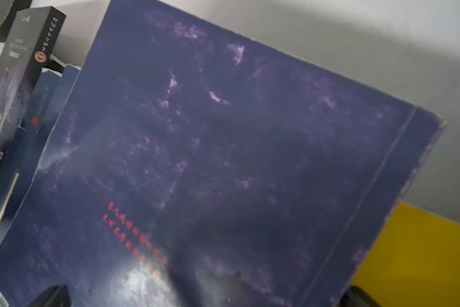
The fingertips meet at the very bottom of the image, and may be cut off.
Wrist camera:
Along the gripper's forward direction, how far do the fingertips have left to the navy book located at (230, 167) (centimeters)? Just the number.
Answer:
2.7
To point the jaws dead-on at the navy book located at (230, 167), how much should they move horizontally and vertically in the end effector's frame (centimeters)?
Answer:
right by 0.9 and up by 3.2
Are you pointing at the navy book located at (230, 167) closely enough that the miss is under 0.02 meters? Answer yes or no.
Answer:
no
